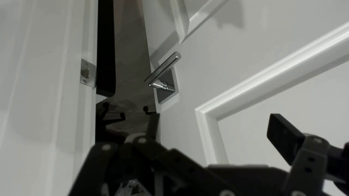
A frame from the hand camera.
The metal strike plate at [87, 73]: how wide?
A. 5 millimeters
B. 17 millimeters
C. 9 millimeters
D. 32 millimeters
D. 32 millimeters

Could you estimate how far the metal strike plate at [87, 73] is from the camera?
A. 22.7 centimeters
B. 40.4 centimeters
B. 40.4 centimeters

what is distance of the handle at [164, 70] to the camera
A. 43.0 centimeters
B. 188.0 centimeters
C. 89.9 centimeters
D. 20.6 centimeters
A. 43.0 centimeters

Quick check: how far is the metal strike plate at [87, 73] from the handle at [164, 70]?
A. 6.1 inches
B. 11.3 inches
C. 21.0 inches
A. 6.1 inches

